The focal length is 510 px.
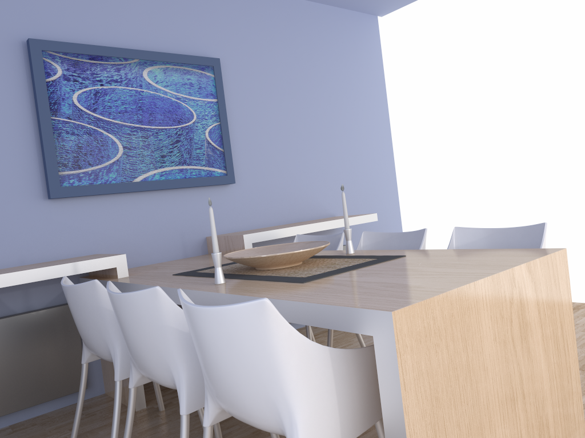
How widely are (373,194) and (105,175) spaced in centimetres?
251

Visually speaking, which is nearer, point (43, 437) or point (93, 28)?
point (43, 437)

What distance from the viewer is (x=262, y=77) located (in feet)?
13.0

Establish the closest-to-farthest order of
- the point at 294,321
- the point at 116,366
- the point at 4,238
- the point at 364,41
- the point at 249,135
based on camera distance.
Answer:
the point at 294,321, the point at 116,366, the point at 4,238, the point at 249,135, the point at 364,41

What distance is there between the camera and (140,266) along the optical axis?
10.6ft

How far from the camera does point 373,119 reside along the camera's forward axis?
477 centimetres

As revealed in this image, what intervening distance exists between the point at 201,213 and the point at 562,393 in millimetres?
2465

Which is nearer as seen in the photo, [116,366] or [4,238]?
[116,366]

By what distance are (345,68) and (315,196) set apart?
1.24 metres

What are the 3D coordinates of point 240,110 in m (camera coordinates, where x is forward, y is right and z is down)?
(3.80, -0.39, -0.82)

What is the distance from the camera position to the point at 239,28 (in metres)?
3.84

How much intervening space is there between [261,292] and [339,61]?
3.31m

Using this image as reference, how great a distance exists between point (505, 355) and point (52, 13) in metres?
2.99

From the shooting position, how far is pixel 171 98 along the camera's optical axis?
11.0 feet

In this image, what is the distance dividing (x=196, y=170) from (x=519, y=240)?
210 cm

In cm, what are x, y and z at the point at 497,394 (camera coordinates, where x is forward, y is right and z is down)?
(148, 60, 51)

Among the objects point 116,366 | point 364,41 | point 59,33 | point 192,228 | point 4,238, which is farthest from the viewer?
point 364,41

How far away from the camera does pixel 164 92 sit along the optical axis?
333 centimetres

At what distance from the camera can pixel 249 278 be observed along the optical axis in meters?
2.04

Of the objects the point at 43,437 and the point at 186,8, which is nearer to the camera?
the point at 43,437

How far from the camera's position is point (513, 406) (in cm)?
154

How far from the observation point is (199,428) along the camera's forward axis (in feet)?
7.83

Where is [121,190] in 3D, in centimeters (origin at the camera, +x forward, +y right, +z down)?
(311, -105, -18)
